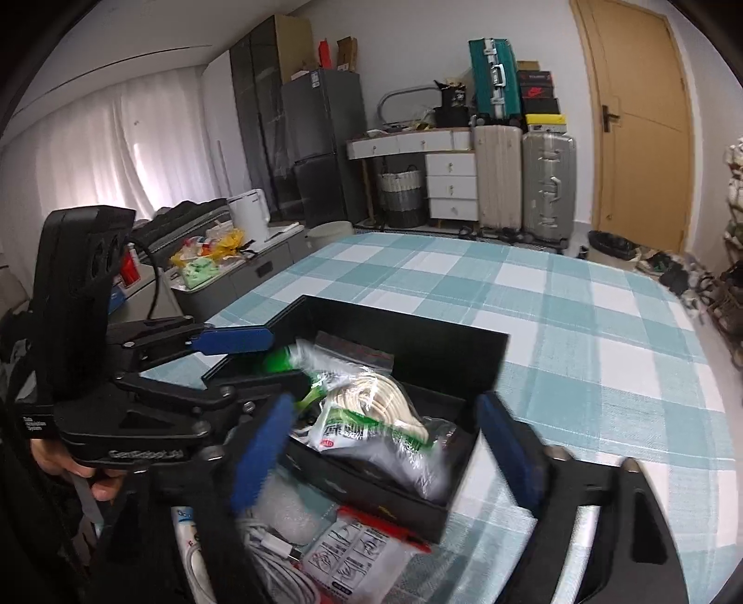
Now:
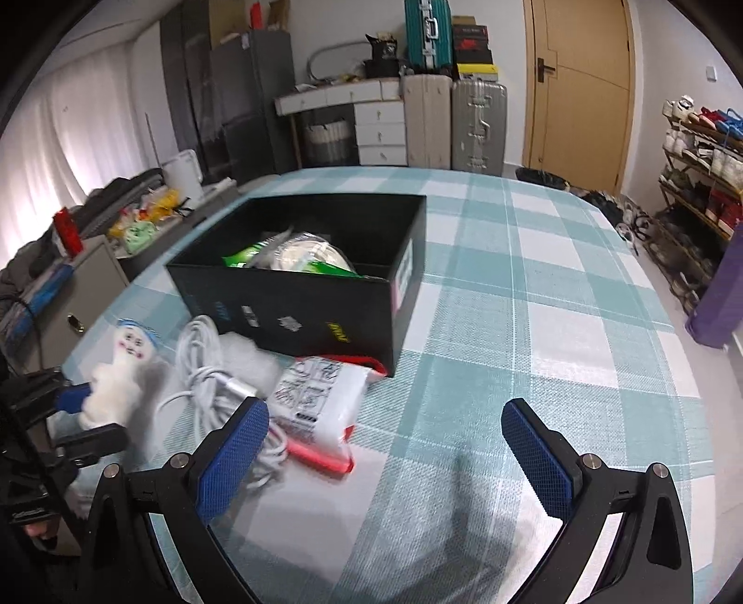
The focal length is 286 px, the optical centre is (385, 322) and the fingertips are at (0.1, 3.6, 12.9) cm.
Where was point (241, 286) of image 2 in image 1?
[285, 443]
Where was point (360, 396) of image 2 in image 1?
[399, 574]
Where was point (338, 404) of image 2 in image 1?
[375, 582]
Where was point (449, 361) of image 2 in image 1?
[502, 531]
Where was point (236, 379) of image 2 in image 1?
[272, 535]
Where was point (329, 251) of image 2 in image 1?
[388, 391]
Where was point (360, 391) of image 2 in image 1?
[400, 573]
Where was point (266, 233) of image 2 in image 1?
[323, 333]
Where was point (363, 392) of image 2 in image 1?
[404, 569]
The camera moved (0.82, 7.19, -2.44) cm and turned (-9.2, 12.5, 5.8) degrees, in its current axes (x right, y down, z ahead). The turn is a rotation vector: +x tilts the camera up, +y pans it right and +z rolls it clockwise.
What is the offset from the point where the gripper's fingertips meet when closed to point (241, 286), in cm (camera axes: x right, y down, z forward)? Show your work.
Match in image 1: (285, 443)
Lens distortion: too large to triangulate
Depth by eye ≈ 15.6 cm
Right of the camera ≈ -8.7 cm
Down from the camera ≈ -2.1 cm
Offset = (right, down, depth) - fingertips = (-8.7, -2.1, 15.6) - (0.1, 3.6, 12.9) = (-8.8, -5.7, 2.7) cm
If I closed now, would that point be between the fingertips? no
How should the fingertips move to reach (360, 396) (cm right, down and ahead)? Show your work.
Match in image 1: (399, 574)
Lens distortion: too large to triangulate
Depth by eye ≈ 14.7 cm
Right of the camera = (x - centre x) · depth / focal length = (360 - 385) · 14.7 / 286 = -1.3 cm
Down from the camera = (y - centre y) · depth / focal length = (396 - 322) · 14.7 / 286 = 3.8 cm
Offset = (right, down, depth) - fingertips = (-1.3, 3.8, 14.7) - (0.1, 3.6, 12.9) = (-1.4, 0.2, 1.8) cm
If I closed now, would that point be between the fingertips? no
